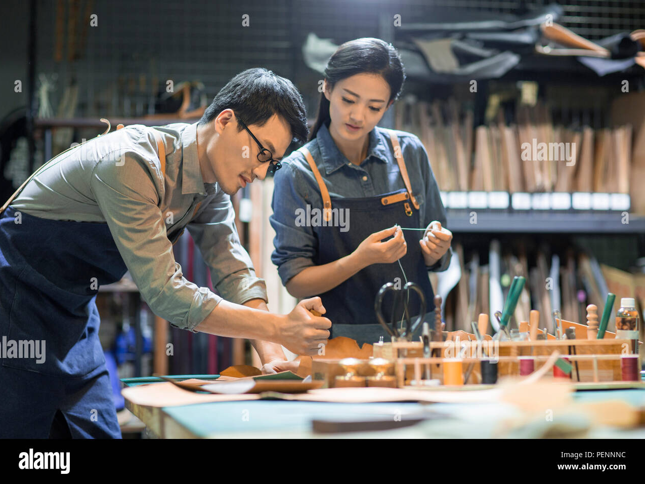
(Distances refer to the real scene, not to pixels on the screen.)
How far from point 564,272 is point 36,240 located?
290cm

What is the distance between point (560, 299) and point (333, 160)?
2067 mm

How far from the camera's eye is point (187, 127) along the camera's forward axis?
5.70ft

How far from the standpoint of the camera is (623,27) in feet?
14.3

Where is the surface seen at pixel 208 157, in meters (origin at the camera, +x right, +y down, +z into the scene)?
(-0.30, -0.22, 1.67)

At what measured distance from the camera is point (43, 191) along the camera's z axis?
1.63 meters

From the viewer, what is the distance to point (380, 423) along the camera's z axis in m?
0.98

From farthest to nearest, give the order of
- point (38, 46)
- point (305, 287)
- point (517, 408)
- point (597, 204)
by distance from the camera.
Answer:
point (38, 46) → point (597, 204) → point (305, 287) → point (517, 408)

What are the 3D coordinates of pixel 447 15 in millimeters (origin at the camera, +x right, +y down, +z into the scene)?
(694, -1252, 3504)

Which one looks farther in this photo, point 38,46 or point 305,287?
point 38,46

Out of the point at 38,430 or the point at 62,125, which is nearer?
the point at 38,430

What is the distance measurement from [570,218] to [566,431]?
2704mm

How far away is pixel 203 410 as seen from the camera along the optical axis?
113cm

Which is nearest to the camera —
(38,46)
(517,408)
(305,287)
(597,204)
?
(517,408)

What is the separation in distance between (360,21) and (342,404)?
3.63m

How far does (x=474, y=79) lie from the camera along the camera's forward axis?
11.1ft

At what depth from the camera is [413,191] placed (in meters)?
2.13

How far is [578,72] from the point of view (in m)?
3.64

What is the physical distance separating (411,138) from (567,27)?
2.73 meters

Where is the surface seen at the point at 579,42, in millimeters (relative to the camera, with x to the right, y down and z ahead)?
(1407, -1093, 3471)

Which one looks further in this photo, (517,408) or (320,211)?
(320,211)

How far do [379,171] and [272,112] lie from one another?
2.05 ft

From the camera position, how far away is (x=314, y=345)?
57.6 inches
